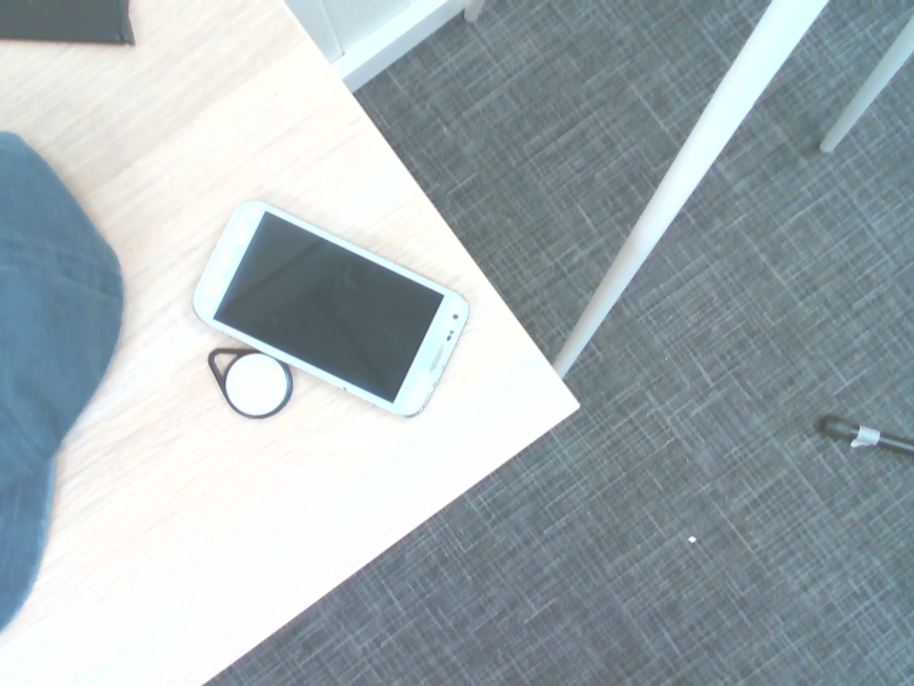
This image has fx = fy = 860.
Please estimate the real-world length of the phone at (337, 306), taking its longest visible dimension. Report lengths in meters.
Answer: 0.13
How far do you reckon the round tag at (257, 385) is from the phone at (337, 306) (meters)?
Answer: 0.06
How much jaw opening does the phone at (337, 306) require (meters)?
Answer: 0.07
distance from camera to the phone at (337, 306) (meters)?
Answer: 0.43
